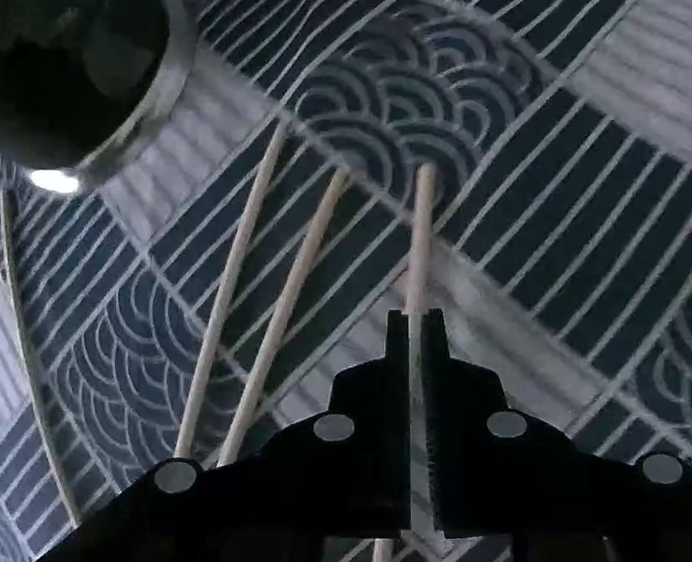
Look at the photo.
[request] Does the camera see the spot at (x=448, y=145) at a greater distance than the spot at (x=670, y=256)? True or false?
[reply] true
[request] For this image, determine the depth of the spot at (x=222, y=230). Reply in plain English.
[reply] Around 179 mm.
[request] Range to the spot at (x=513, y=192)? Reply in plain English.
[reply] 152 mm, roughly.
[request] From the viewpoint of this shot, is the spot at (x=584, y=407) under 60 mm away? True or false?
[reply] false
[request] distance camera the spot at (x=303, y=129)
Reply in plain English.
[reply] That's 177 mm.
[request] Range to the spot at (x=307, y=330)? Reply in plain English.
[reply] Close to 163 mm.
